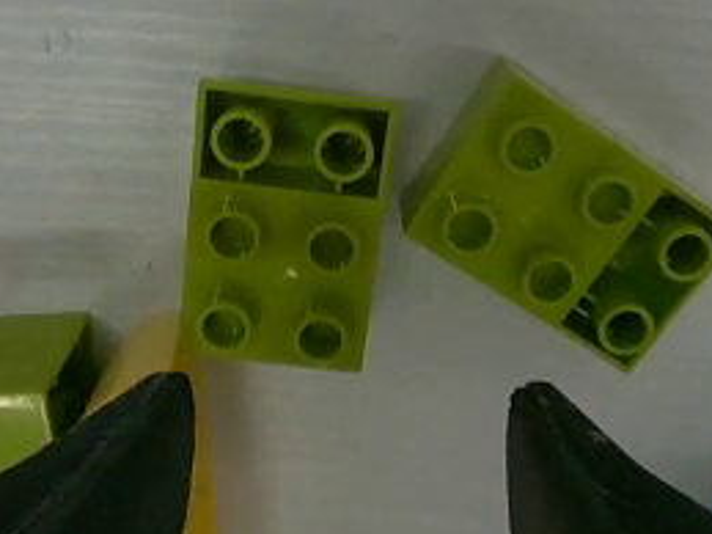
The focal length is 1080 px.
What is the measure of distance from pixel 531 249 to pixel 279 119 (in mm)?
47

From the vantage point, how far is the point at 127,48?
0.612 feet

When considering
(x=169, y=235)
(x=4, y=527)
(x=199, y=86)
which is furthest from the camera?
(x=169, y=235)

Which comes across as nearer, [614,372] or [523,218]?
[523,218]

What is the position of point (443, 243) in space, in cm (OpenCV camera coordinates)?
(1.4, -0.4, 17.6)

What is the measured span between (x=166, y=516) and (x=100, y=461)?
0.085 feet

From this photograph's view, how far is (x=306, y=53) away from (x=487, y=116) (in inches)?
1.43

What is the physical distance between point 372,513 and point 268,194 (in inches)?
3.08

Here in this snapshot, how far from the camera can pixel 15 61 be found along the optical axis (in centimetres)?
18.7

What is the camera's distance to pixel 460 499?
0.22 metres

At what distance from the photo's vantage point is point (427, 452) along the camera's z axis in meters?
0.21

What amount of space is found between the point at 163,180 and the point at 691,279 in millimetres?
94

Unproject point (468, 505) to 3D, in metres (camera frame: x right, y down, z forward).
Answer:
(0.023, 0.049, 0.219)

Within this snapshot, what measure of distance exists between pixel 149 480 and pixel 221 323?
60 millimetres

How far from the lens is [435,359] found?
0.679 feet

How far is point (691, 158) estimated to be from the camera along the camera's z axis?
193 mm

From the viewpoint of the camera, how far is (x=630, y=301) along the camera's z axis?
0.584ft

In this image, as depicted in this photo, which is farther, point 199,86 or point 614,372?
point 614,372

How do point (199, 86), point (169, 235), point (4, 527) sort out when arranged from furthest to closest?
1. point (169, 235)
2. point (199, 86)
3. point (4, 527)

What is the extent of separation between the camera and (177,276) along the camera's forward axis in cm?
20.1

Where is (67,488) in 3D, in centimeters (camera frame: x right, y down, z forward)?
(-2.7, 2.1, 10.1)

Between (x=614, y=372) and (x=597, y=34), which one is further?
(x=614, y=372)

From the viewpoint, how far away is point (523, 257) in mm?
178
